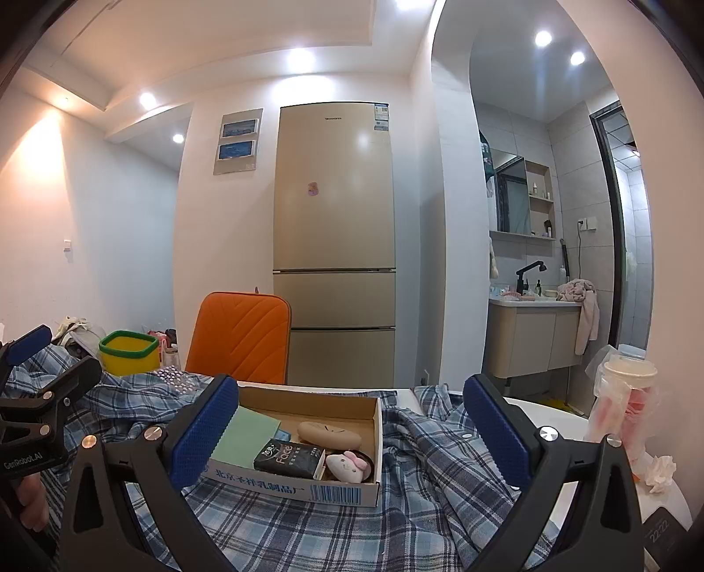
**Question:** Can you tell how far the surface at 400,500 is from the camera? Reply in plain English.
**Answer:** The depth at the surface at 400,500 is 0.217m.

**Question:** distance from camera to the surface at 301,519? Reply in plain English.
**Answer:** The surface at 301,519 is at a depth of 0.193m.

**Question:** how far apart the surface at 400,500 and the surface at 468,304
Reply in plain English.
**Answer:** The vector from the surface at 400,500 to the surface at 468,304 has a length of 1.147m.

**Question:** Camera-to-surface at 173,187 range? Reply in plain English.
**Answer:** The estimated depth of the surface at 173,187 from the camera is 2.876m.

